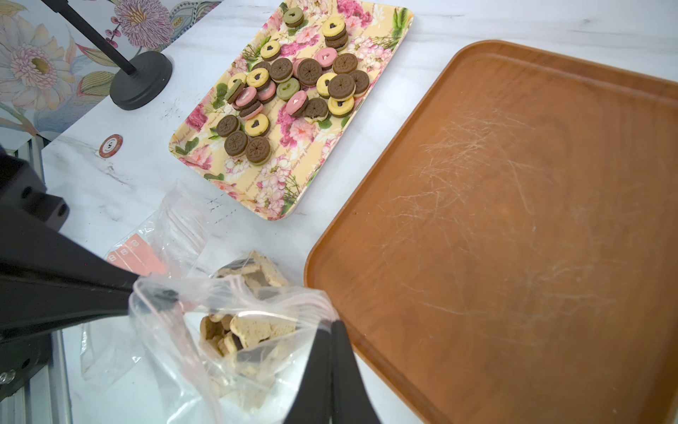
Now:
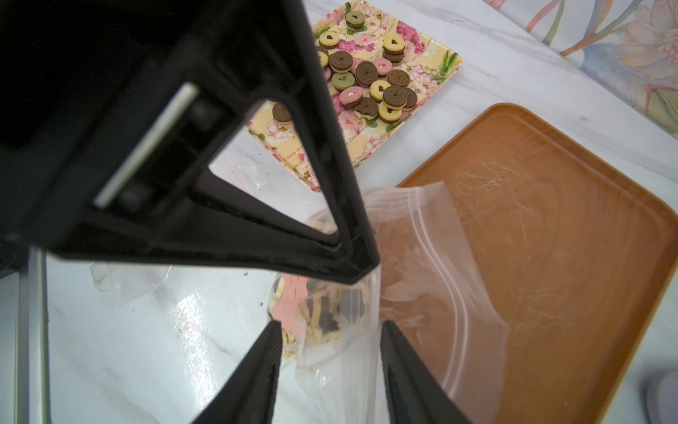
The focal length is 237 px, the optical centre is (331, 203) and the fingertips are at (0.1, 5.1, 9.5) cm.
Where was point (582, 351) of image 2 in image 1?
[629, 335]
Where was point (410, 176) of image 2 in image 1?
[372, 169]
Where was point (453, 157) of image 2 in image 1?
[421, 130]
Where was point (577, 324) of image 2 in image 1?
[616, 299]
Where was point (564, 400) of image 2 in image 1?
[611, 407]
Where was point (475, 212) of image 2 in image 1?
[456, 188]
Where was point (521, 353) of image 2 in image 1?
[541, 355]
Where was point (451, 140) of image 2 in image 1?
[414, 111]
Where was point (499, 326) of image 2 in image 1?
[506, 326]
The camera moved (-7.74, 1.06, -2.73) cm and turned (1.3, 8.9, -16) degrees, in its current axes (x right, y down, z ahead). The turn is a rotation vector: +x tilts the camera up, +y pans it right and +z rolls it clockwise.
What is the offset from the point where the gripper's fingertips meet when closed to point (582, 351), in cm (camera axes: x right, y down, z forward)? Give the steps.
In image 1: (629, 335)
Lens distortion: small
Without the rotation = (629, 335) rotated by (-1.3, -8.9, 16) degrees = (513, 385)
Parallax in x = 513 - 582 = -69 px
Pixels from centre = 513 - 331 = 182 px
Depth = (focal length * move right - pixels from centre * move ahead) / parallax = (237 * (-7.74) - 182 * (-2.73)) / (-69) = (-1834.38 - (-496.86)) / (-69) = -1337.52 / (-69) = 19.4 cm
Right of the camera: about 20.5 cm
Down from the camera: about 11.4 cm
Offset = (right, down, depth) - fingertips = (20.5, 11.4, 19.4) - (0.1, 5.1, 9.5) = (20.4, 6.3, 9.9) cm
Would closing now pinch that exact spot? no
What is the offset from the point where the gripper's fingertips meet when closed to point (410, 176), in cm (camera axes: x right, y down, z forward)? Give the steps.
In image 1: (372, 169)
Lens distortion: small
Without the rotation = (372, 169) rotated by (-1.3, -8.9, 16) degrees = (342, 182)
Parallax in x = 342 - 410 = -68 px
Pixels from centre = 342 - 331 = 11 px
Depth = (focal length * move right - pixels from centre * move ahead) / parallax = (237 * (-7.74) - 11 * (-2.73)) / (-68) = (-1834.38 - (-30.03)) / (-68) = -1804.35 / (-68) = 26.5 cm
Right of the camera: about 8.9 cm
Down from the camera: about -2.8 cm
Offset = (right, down, depth) - fingertips = (8.9, -2.8, 26.5) - (0.1, 5.1, 9.5) = (8.8, -7.9, 17.0) cm
Would closing now pinch that exact spot? no
